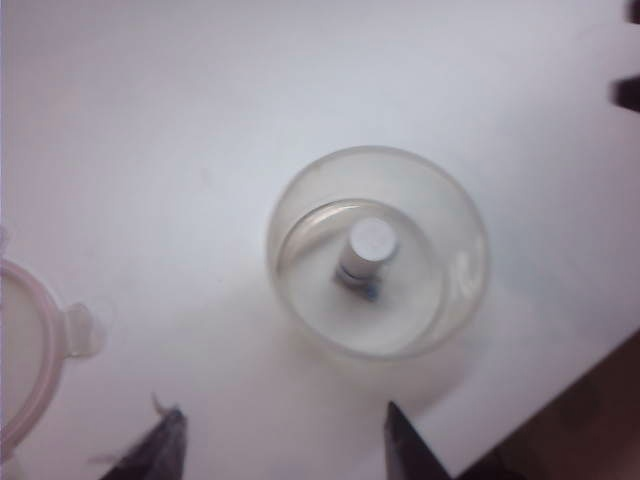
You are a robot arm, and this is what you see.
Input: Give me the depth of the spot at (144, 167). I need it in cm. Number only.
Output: 38.2
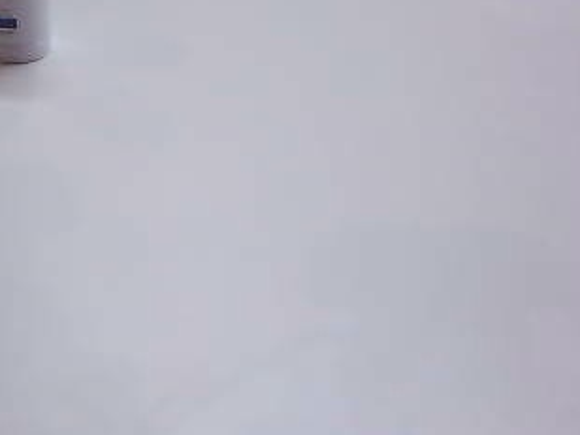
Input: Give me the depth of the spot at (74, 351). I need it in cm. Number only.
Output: 25.9
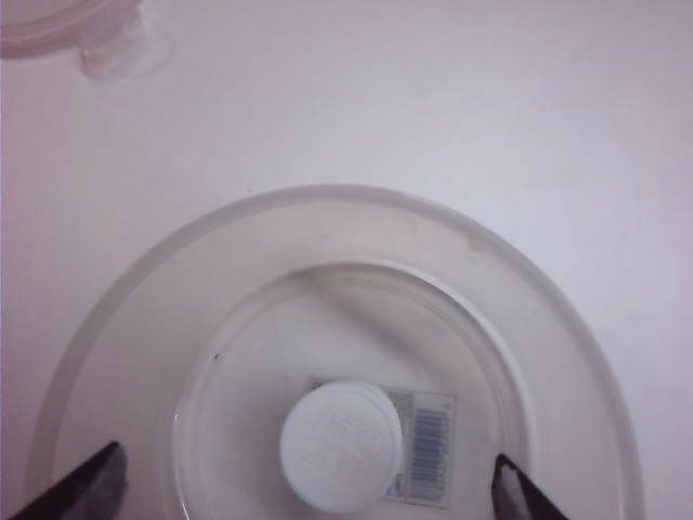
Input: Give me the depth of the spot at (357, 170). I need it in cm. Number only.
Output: 21.8
